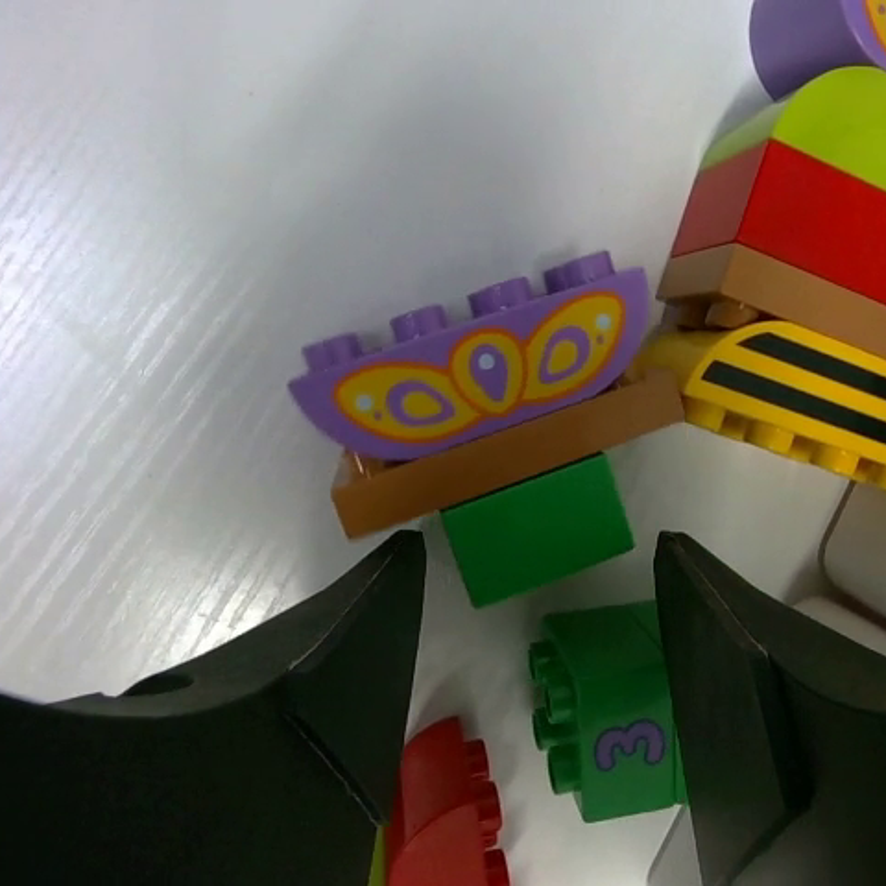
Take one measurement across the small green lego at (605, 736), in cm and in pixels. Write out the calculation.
True span: about 4.2 cm
Edges: (585, 611), (618, 817)
Span in the image = sqrt((618 - 585)^2 + (817 - 611)^2) = 209 px
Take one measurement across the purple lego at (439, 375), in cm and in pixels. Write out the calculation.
True span: about 5.8 cm
Edges: (310, 419), (646, 307)
Span in the image = sqrt((646 - 310)^2 + (419 - 307)^2) = 354 px
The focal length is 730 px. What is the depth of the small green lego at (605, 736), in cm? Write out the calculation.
Distance from the camera = focal length * true span / span in the image = 730 * 4.2 / 209 = 14.7 cm
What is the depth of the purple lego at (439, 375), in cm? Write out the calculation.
Distance from the camera = focal length * true span / span in the image = 730 * 5.8 / 354 = 12.0 cm
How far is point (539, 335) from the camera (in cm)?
11.8
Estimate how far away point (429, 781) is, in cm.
14.6
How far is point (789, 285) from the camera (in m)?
0.133
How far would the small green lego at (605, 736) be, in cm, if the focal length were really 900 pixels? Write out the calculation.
Distance from the camera = focal length * true span / span in the image = 900 * 4.2 / 209 = 18.1 cm
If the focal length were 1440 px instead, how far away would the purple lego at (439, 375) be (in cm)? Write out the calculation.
Distance from the camera = focal length * true span / span in the image = 1440 * 5.8 / 354 = 23.6 cm
